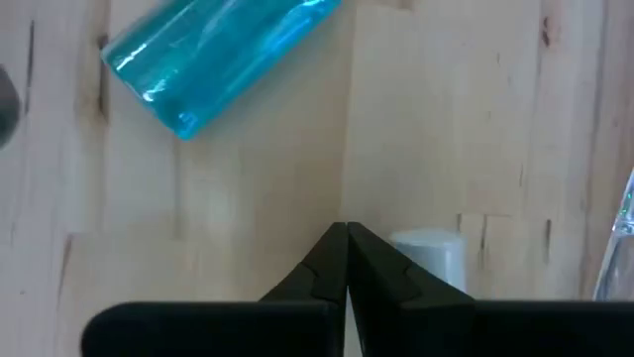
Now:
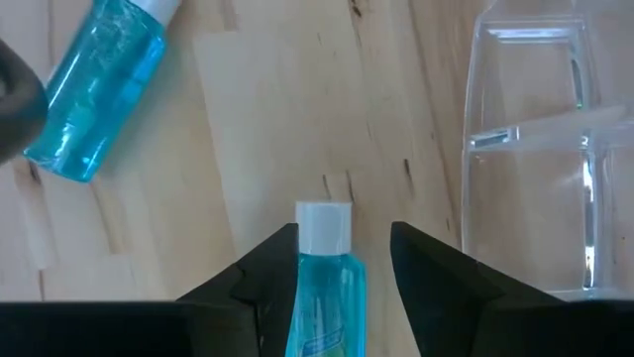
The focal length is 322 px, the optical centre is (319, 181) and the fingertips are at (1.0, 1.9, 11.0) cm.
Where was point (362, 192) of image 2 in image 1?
[493, 243]
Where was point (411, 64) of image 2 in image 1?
[585, 116]
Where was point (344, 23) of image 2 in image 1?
[529, 48]
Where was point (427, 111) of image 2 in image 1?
[584, 173]
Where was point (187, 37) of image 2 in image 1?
[352, 2]
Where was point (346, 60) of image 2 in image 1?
[518, 90]
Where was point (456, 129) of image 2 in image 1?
[609, 202]
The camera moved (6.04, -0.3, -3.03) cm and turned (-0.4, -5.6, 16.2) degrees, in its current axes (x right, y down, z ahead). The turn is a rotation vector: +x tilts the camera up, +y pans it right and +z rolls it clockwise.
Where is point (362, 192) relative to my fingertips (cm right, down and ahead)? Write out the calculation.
Same point in image 1: (493, 243)
Lens distortion: small
With the camera's turn undone = (493, 243) rotated by (0.4, 5.6, -16.2) degrees = (547, 186)
Parallax in x = 547 − 362 = 185 px
Pixels from centre = 547 − 319 = 228 px
Depth = (focal length × move right − pixels from centre × move ahead) / parallax = (322 × 6.04 − 228 × (-3.03)) / 185 = (1944.88 − (-690.84)) / 185 = 2635.72 / 185 = 14.2 cm
Right of the camera = (x − centre x) × depth / focal length = (362 − 319) × 14.2 / 322 = 1.9 cm
Down from the camera = (y − centre y) × depth / focal length = (192 − 181) × 14.2 / 322 = 0.5 cm
From the fingertips = (right, down, depth) − fingertips = (1.9, 0.5, 14.2) − (1.0, 1.9, 11.0) = (0.9, -1.4, 3.2) cm
Between the fingers? no
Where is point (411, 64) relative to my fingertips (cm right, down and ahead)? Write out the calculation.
Same point in image 1: (585, 116)
Lens distortion: small
With the camera's turn undone = (585, 116) rotated by (0.4, 5.6, -16.2) degrees = (610, 25)
Parallax in x = 610 − 411 = 199 px
Pixels from centre = 610 − 319 = 291 px
Depth = (focal length × move right − pixels from centre × move ahead) / parallax = (322 × 6.04 − 291 × (-3.03)) / 199 = (1944.88 − (-881.73)) / 199 = 2826.61 / 199 = 14.2 cm
Right of the camera = (x − centre x) × depth / focal length = (411 − 319) × 14.2 / 322 = 4.1 cm
Down from the camera = (y − centre y) × depth / focal length = (64 − 181) × 14.2 / 322 = -5.2 cm
From the fingertips = (right, down, depth) − fingertips = (4.1, -5.2, 14.2) − (1.0, 1.9, 11.0) = (3.1, -7.1, 3.2) cm
Between the fingers? no
